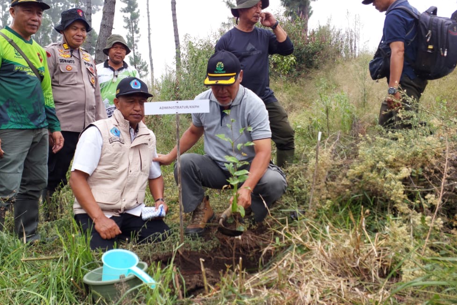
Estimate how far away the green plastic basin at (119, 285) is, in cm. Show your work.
Edge pixels: (82, 278), (146, 269)
Real size ≈ 32.8 cm
Size in pixels = √((146 − 82)² + (278 − 269)²) = 65 px
Focal length ≈ 370 px
Depth = focal length × real size / size in pixels = 370 × 32.8 / 65 = 186.7 cm
